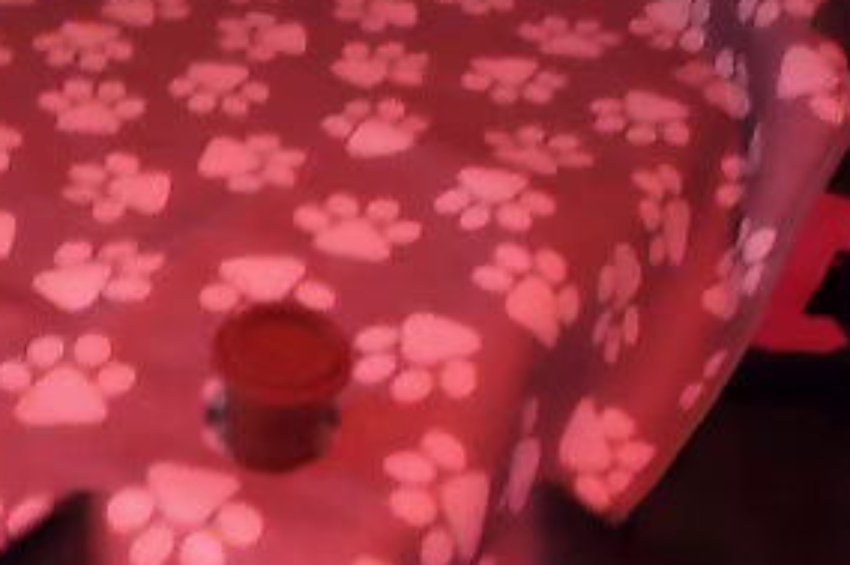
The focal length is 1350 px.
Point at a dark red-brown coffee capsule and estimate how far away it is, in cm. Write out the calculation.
Pixel: (282, 360)
Endpoints: (281, 303), (281, 470)
Size in the image = 470 - 303 = 167 px
Real size ≈ 3.7 cm
Distance = focal length * real size / size in the image = 1350 * 3.7 / 167 = 29.9 cm
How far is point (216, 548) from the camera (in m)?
0.280
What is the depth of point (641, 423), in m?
0.377
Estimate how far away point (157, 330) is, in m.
0.334
